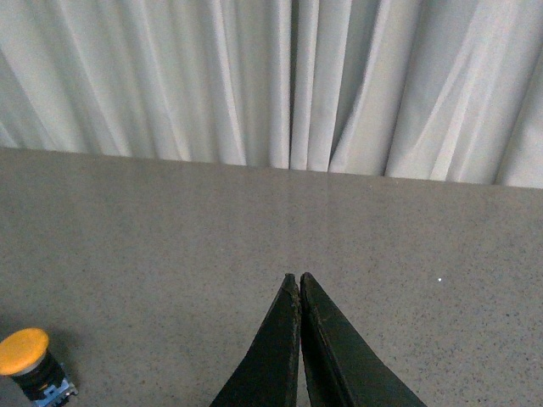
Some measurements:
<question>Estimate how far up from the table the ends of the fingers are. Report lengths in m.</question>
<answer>0.223 m</answer>
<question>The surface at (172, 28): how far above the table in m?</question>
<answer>0.240 m</answer>
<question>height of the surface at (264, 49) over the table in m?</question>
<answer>0.210 m</answer>
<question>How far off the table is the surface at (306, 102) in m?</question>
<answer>0.134 m</answer>
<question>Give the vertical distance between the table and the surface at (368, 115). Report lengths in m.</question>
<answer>0.111 m</answer>
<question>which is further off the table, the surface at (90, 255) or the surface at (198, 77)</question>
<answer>The surface at (198, 77)</answer>
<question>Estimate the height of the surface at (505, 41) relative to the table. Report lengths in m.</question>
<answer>0.225 m</answer>
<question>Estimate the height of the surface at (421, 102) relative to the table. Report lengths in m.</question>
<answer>0.143 m</answer>
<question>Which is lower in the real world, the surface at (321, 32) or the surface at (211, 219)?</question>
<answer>The surface at (211, 219)</answer>
